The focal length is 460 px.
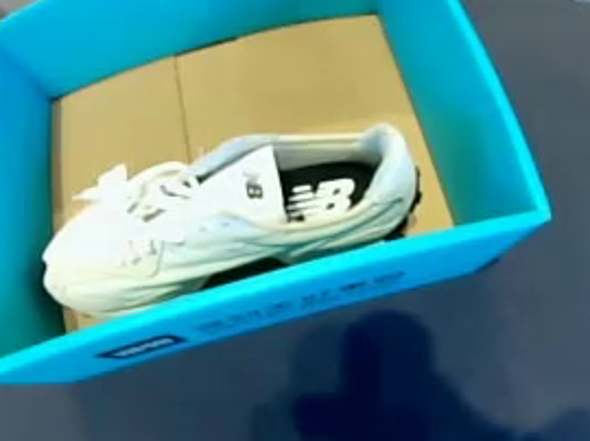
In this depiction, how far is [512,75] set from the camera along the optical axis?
44.2cm

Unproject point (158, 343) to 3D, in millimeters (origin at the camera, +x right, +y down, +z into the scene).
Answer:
(-95, 79, 296)

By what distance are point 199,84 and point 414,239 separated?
295 millimetres

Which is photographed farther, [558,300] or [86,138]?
[86,138]

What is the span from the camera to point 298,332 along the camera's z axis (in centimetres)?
36.0

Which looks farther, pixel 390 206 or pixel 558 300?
pixel 558 300

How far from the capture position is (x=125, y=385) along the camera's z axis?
353mm

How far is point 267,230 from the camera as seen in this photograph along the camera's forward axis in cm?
27.8

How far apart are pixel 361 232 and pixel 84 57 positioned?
1.076ft

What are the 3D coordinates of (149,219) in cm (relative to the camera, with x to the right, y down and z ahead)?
(-9.6, -0.4, 29.5)

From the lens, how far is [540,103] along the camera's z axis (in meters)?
0.430

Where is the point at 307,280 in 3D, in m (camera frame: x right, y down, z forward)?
(0.006, 0.032, 0.242)

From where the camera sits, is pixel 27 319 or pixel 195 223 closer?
pixel 195 223

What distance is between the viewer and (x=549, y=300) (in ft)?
1.181

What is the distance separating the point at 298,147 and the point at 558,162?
0.881 ft

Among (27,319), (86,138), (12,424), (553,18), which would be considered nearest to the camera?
(27,319)

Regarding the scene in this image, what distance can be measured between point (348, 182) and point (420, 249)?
11.8 cm

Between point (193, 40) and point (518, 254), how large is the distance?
0.376 m

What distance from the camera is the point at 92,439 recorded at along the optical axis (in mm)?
340

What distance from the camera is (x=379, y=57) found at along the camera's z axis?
441mm

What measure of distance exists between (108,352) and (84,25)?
29.4cm

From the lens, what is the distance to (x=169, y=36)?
424mm

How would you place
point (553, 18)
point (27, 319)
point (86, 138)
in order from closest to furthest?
point (27, 319)
point (86, 138)
point (553, 18)
